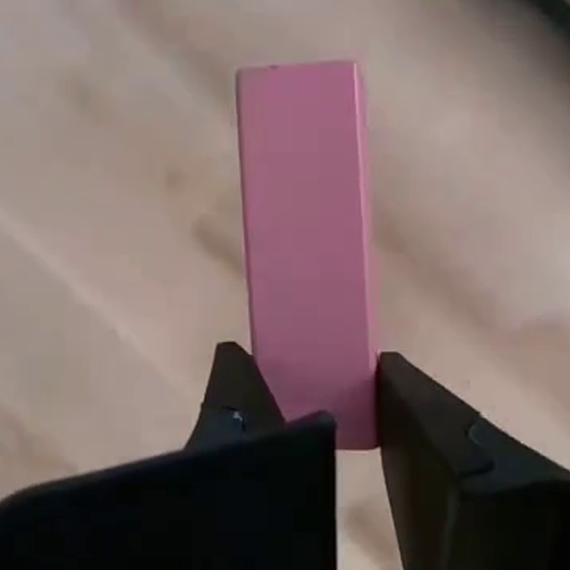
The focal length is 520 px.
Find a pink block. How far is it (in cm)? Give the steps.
Position in the image: (303, 121)
Opposite edges: (247, 260), (369, 254)
Size in the image = √((369 - 247)² + (260 - 254)²) = 122 px
True size ≈ 2.3 cm
Distance from the camera = focal length · true size / size in the image = 520 · 2.3 / 122 = 9.8 cm
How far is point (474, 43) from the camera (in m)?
0.18
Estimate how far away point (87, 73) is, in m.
0.17
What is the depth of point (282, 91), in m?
0.09
